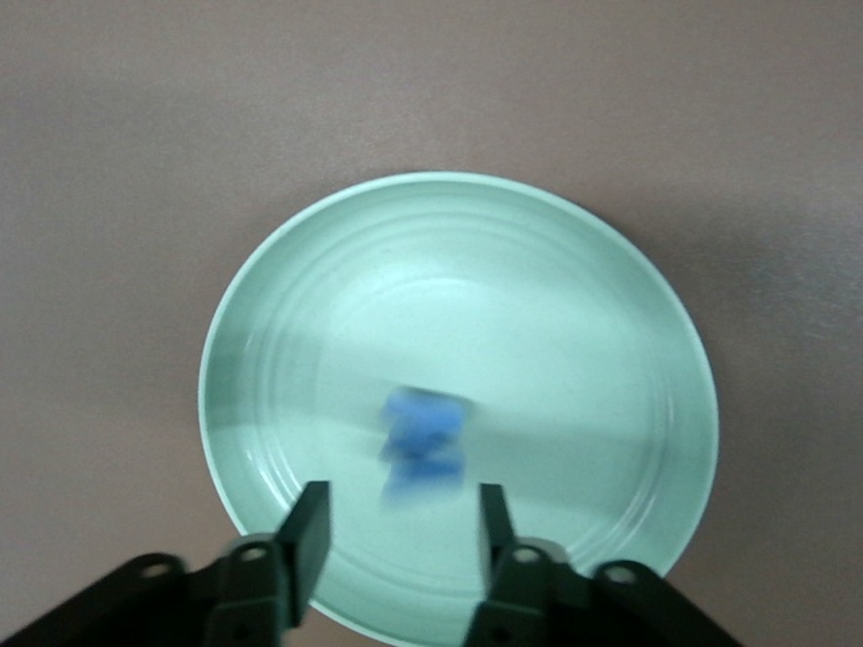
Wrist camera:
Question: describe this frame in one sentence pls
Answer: A robot gripper's two black fingers are open over a pale green plate with a small blurry blue object on it, on a plain brownish-grey surface.

Question: width of the thing near (426, 440) in mm?
Answer: 32

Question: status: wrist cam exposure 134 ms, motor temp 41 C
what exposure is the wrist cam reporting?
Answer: The wrist cam exposure is 134 ms.

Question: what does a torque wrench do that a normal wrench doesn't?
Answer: It lets you tighten a fastener to a specific torque.

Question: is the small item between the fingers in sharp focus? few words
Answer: No, it's blurred

Question: How far back from the lens is the thing near (426, 440) in mm?
Answer: 220

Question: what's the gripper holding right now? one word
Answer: Nothing

